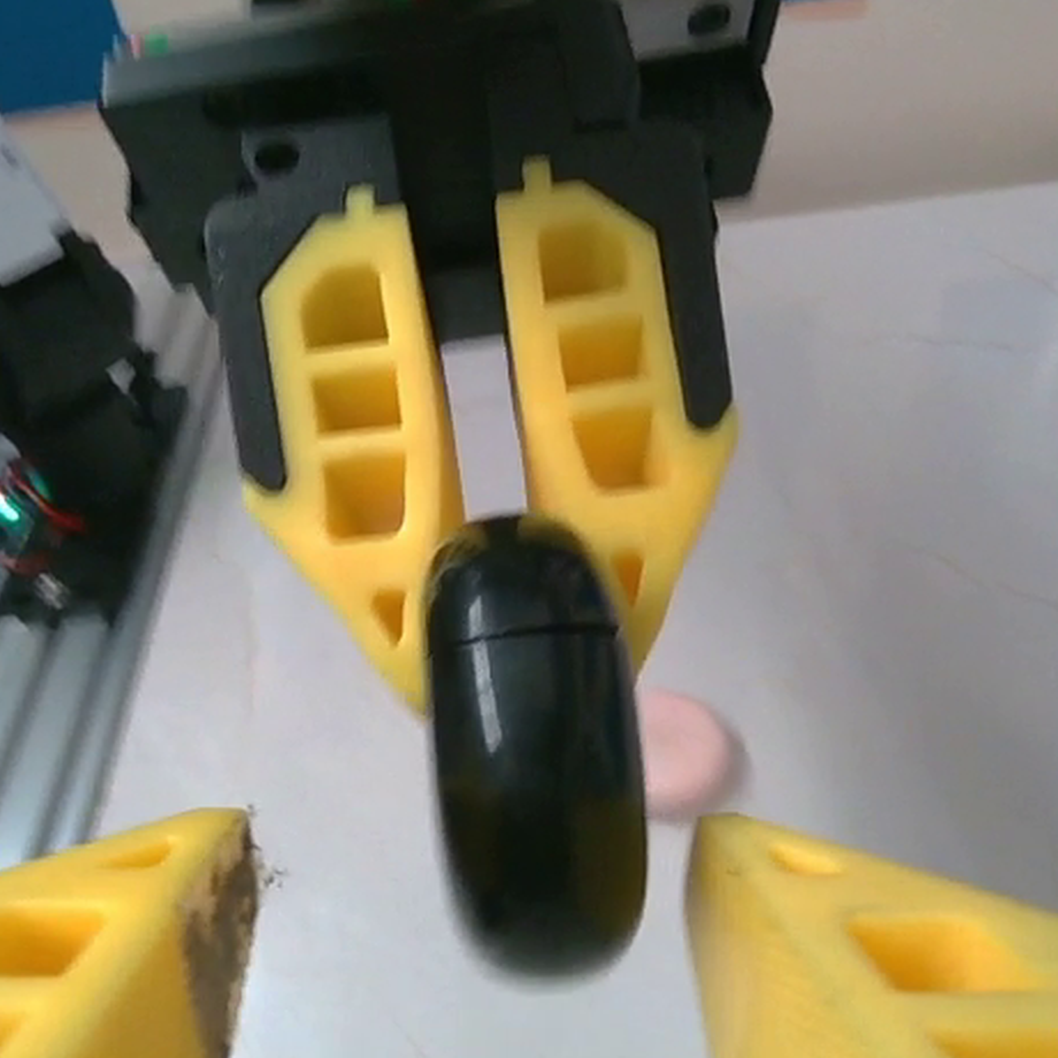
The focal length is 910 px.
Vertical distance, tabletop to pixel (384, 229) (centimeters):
26.3
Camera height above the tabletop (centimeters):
31.1
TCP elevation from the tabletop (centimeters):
22.3
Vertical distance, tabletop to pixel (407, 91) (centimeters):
27.3
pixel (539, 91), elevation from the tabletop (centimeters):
27.2
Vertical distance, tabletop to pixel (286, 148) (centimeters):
27.0
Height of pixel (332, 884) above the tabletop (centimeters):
0.0
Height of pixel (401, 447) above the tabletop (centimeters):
24.3
